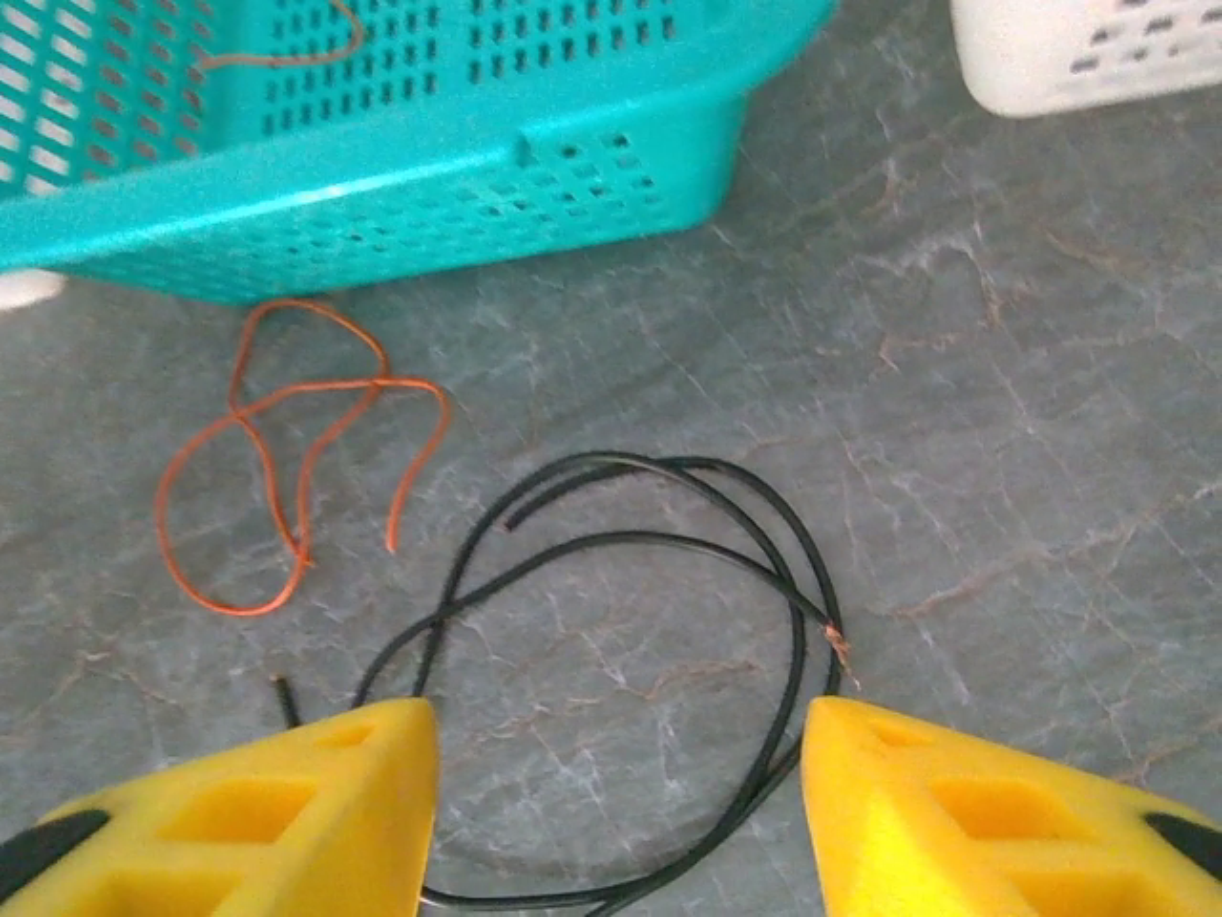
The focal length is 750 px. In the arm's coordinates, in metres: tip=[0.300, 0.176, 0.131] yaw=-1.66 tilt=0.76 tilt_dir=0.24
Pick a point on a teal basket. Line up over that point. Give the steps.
Teal basket: pixel (382, 182)
Going straight down, the gripper lands at: (749, 687)
Error right in the picture: about -0.050 m
Error up in the picture: about 0.095 m
Picture right, in the arm's axes = (cos(yaw), sin(yaw)) = (cos(-1.66), sin(-1.66)) = (-0.089, -0.996)
Picture up, in the arm's axes = (-sin(yaw), cos(yaw)) = (0.996, -0.089)
Move = error right * picture right + error up * picture up = -0.050 * (-0.089, -0.996) + 0.095 * (0.996, -0.089) = (0.099, 0.041) m
Goal = tip + move = (0.300, 0.176) + (0.099, 0.041) = (0.399, 0.217) m
Distance to move = sqrt(0.099^2 + 0.041^2) = 0.107 m
Already lined up (within 0.02 m)? 0.107 >= 0.02, so no
